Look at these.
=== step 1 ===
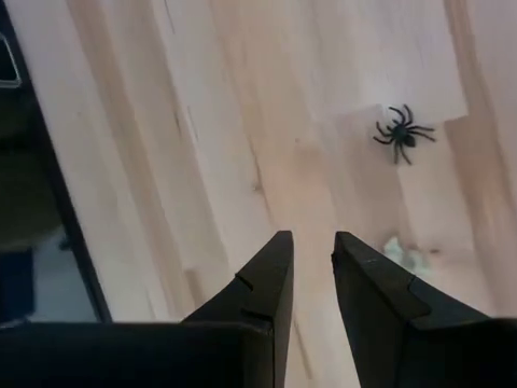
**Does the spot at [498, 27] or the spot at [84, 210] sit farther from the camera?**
spot at [84, 210]

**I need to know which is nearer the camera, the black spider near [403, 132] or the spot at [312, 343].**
black spider near [403, 132]

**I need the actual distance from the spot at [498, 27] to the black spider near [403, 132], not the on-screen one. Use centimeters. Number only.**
7.0

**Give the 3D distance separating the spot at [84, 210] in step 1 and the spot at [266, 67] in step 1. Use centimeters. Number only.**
20.6

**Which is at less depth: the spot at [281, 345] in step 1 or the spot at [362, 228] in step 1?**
spot at [281, 345] in step 1

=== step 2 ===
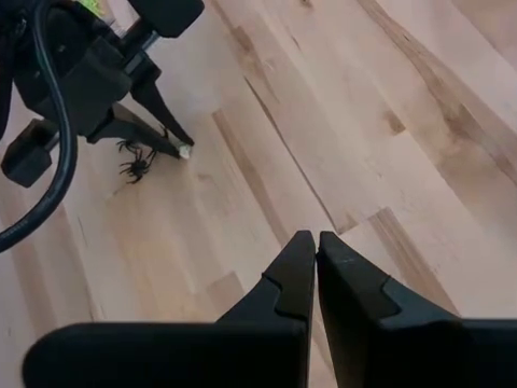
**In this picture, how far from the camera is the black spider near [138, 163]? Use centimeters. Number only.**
34.2

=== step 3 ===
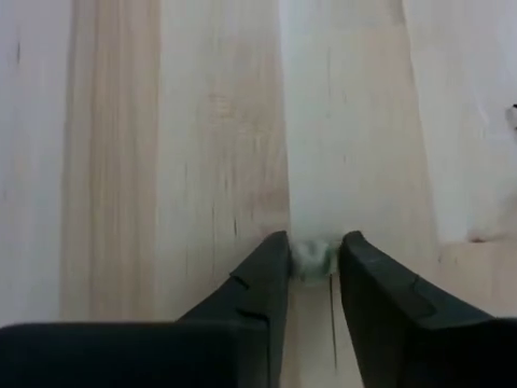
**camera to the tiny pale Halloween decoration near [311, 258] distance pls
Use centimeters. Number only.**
9.8

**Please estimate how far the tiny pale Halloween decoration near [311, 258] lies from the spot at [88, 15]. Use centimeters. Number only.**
10.8

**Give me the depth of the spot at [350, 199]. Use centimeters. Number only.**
10.2

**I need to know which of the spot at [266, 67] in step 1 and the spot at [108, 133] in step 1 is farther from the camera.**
spot at [108, 133] in step 1

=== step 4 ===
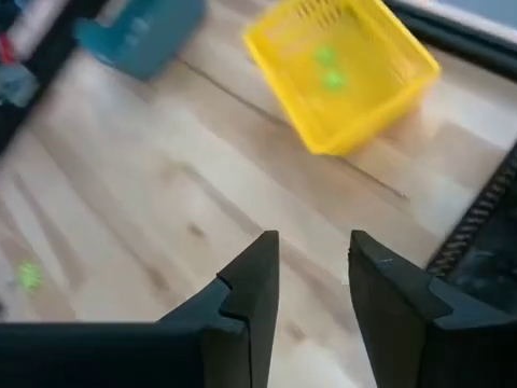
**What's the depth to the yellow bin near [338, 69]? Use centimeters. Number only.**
34.3

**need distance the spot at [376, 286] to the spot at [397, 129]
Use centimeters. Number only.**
25.9

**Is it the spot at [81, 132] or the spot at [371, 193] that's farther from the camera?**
spot at [81, 132]

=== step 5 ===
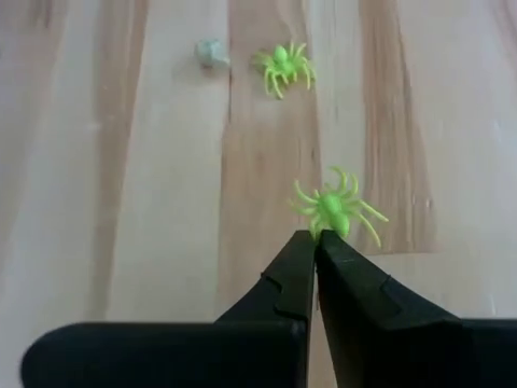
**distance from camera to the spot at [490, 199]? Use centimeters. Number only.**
13.7

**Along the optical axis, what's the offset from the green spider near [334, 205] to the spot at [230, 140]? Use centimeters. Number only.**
2.1

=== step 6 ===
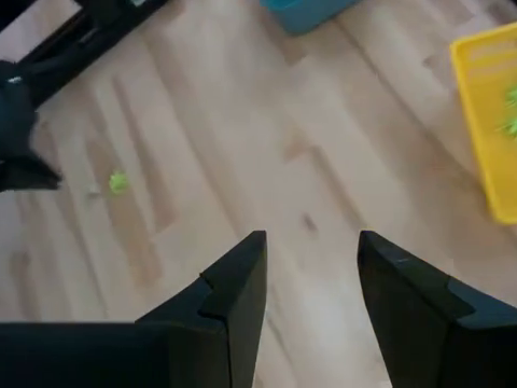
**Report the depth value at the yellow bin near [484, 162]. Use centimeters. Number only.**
24.8

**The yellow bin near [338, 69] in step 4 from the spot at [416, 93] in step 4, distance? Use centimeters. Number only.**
10.7

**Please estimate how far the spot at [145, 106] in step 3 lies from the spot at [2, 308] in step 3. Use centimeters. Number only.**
7.0

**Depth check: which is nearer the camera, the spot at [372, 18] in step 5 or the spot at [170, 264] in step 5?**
spot at [170, 264] in step 5

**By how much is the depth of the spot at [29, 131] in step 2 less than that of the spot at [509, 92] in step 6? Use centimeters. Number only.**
3.9

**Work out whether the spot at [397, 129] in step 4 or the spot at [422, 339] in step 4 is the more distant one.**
spot at [397, 129] in step 4

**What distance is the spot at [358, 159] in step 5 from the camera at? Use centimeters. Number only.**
15.1

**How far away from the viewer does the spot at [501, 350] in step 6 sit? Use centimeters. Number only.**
4.6

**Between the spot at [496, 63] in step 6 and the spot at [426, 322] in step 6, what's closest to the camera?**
spot at [426, 322] in step 6

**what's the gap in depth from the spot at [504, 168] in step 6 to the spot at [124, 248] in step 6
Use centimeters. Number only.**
14.5

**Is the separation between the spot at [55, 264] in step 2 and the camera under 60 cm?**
yes

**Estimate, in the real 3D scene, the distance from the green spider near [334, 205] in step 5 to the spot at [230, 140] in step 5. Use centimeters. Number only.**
5.6

